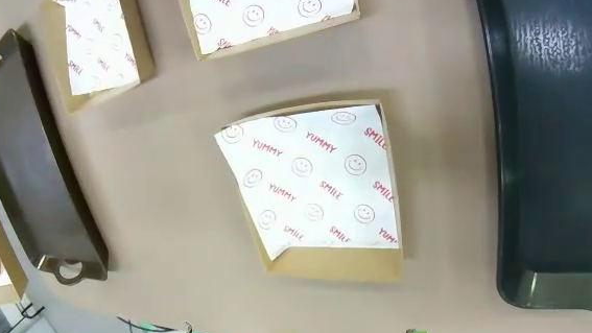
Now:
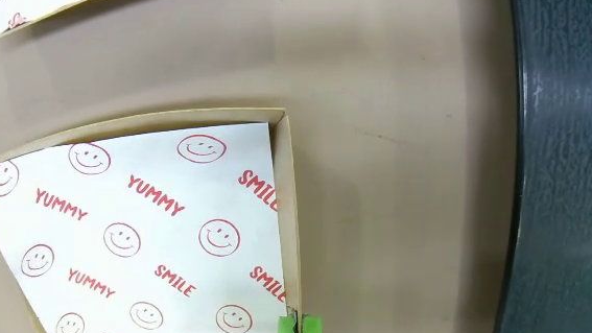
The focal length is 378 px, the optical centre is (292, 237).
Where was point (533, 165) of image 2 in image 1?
[523, 124]
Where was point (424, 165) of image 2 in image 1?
[456, 124]
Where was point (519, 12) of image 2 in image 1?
[506, 32]
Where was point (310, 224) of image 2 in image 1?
[396, 156]
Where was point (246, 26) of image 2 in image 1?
[356, 52]
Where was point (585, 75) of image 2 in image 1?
[558, 66]
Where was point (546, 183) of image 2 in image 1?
[534, 135]
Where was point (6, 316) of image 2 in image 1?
[207, 216]
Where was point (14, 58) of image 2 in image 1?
[220, 63]
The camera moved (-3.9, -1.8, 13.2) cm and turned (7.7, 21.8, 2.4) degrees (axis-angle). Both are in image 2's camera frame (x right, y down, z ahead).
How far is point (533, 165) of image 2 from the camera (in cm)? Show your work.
Same point in image 1: (523, 124)
Lens distortion: too large to triangulate
Estimated depth ≈ 13.5 cm
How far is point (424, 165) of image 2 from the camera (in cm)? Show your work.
Same point in image 1: (456, 124)
Lens distortion: too large to triangulate
Estimated depth ≈ 14.4 cm
